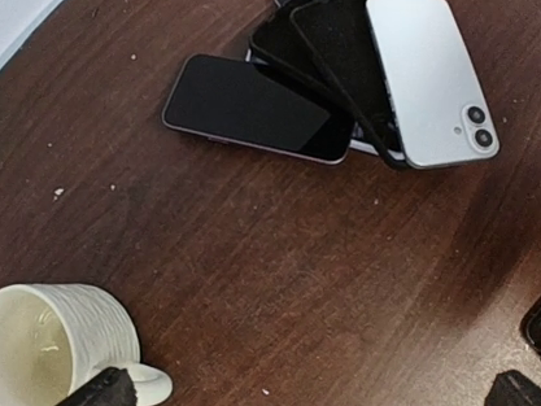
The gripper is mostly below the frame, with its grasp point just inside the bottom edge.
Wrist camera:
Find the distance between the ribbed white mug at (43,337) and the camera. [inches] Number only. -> 11.4
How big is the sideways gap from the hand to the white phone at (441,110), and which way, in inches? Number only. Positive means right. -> 3.5
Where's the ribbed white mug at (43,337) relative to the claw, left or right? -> left
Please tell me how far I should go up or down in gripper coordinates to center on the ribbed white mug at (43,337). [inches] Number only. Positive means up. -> -5.9
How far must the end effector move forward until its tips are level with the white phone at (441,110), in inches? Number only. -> 8.7
